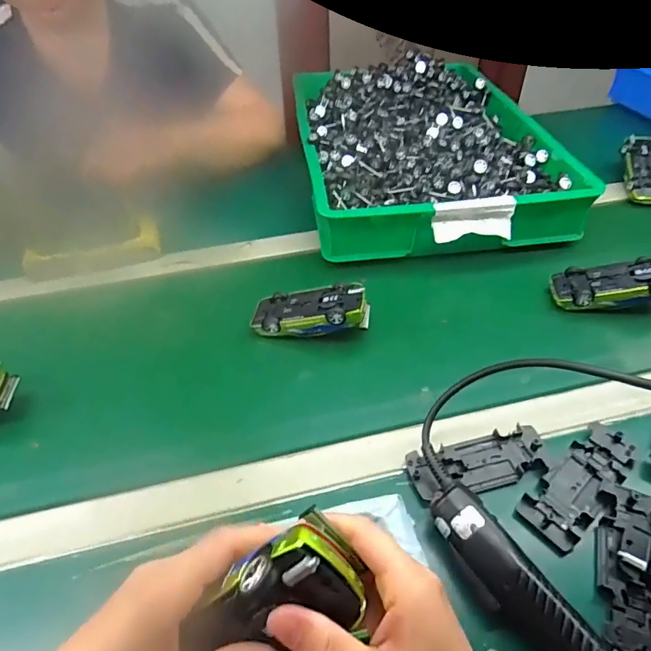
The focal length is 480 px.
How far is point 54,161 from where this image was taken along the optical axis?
0.84 metres

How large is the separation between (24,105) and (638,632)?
1032 millimetres

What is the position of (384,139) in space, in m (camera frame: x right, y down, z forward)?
(0.087, -0.273, 0.704)

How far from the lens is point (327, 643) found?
0.20 metres

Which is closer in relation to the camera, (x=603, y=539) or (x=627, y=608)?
(x=627, y=608)

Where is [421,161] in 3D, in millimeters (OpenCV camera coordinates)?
(146, -249, 727)

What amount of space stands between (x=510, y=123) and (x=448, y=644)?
829mm

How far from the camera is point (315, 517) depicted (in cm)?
24.2

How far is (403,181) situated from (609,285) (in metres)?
0.30

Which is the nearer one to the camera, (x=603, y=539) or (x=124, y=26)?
(x=603, y=539)

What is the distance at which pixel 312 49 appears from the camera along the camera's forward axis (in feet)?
4.59

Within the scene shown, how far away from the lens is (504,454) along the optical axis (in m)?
0.42

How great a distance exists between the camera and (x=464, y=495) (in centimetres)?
36.5

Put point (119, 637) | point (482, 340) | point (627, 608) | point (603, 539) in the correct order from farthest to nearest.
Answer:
point (482, 340) → point (603, 539) → point (627, 608) → point (119, 637)

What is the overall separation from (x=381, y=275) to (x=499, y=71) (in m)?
1.52

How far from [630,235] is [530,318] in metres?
0.21

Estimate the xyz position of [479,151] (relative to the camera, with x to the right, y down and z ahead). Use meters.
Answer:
(0.244, -0.275, 0.759)

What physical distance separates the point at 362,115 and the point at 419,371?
1.556 feet

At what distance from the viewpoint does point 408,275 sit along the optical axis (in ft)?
2.06

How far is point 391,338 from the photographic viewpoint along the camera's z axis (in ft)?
1.86

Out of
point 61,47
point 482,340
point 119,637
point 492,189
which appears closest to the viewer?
point 119,637

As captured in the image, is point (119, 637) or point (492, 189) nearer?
point (119, 637)

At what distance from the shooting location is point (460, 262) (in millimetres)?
639
